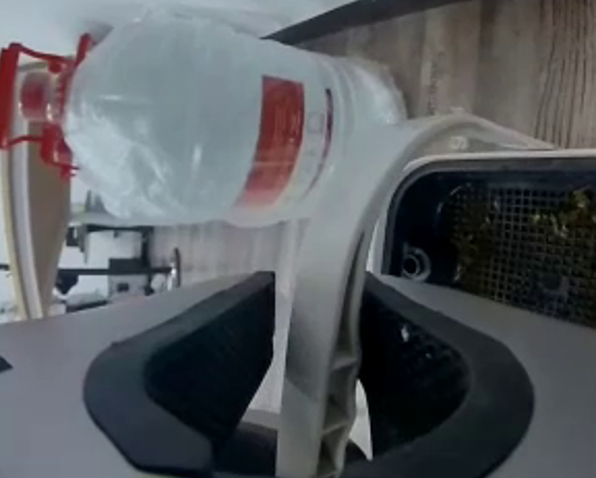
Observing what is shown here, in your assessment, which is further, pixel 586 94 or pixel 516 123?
pixel 516 123

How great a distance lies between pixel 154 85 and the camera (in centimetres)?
26.3

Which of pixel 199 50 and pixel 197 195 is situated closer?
pixel 199 50

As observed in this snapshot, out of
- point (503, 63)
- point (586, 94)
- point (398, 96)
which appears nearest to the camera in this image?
point (586, 94)

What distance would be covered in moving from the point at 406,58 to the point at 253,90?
279 mm

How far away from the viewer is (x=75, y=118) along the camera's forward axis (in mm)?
265

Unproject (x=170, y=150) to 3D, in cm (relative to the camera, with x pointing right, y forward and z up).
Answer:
(-12.8, 29.2, 8.2)

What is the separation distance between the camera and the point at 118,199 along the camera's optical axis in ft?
1.08

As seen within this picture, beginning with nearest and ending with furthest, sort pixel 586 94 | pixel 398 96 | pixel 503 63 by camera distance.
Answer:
pixel 586 94, pixel 503 63, pixel 398 96

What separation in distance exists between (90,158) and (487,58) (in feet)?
1.62

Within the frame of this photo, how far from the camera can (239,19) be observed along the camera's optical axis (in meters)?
0.52

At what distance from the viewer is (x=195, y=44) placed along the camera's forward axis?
0.891ft

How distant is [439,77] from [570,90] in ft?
0.60

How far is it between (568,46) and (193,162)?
17.16 inches

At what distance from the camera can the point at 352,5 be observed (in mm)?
391

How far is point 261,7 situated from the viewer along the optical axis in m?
0.45

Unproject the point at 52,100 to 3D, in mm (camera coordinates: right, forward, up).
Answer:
(-262, 259, 123)

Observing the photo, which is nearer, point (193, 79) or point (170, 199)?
point (193, 79)

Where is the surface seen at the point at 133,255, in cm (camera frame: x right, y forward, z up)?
(-175.8, 330.4, -26.1)

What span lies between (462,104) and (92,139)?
1.498ft

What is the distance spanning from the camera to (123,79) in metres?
0.25

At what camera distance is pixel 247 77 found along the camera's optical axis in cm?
29.9

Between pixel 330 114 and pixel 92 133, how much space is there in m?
0.28
